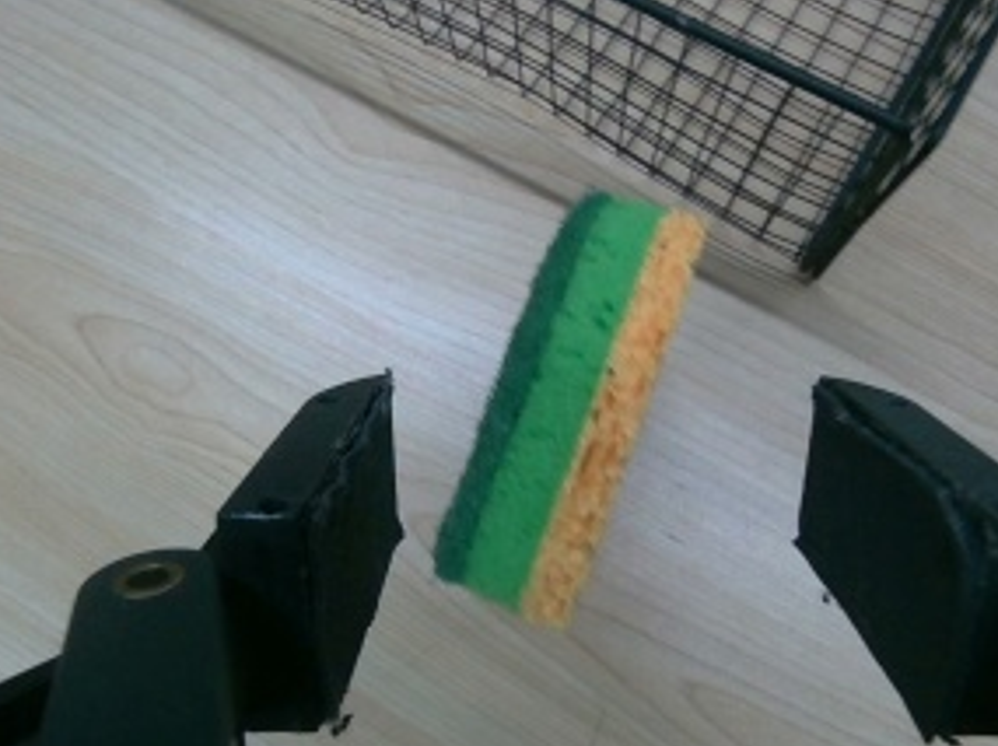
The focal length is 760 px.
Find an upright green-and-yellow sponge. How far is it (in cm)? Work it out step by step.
Pixel: (576, 411)
Opposite edges: (495, 601), (646, 201)
Size in pixels = √((646 − 495)² + (601 − 201)²) = 428 px
Actual size ≈ 7.6 cm
Distance from the camera = focal length × actual size / size in pixels = 760 × 7.6 / 428 = 13.5 cm
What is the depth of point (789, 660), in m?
0.209
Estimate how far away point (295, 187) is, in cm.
25.1
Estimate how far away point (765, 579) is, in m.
0.215
